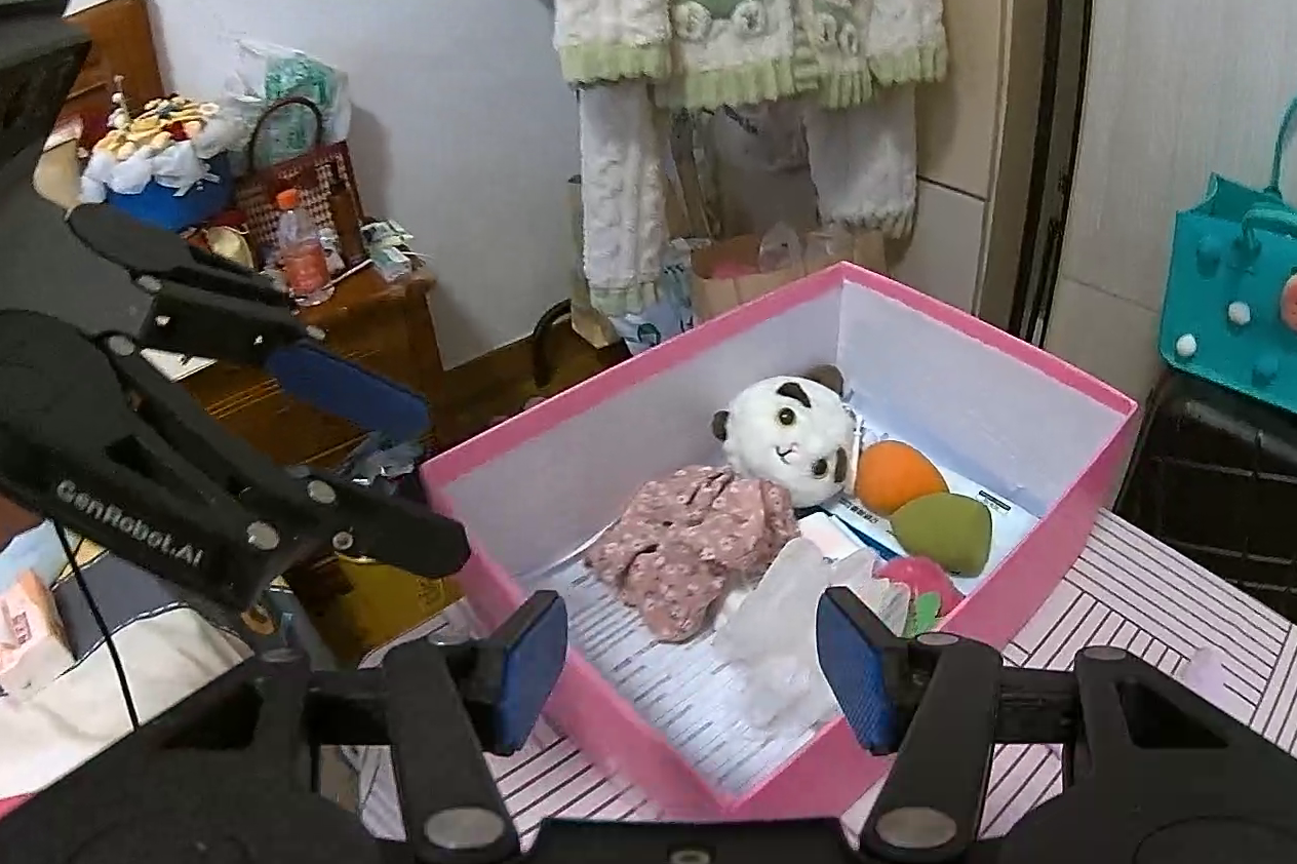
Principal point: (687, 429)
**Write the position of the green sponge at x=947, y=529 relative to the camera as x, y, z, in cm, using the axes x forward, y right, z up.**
[37.6, 13.4, -4.8]

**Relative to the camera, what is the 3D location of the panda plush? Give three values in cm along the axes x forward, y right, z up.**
[40.3, 5.3, 0.3]

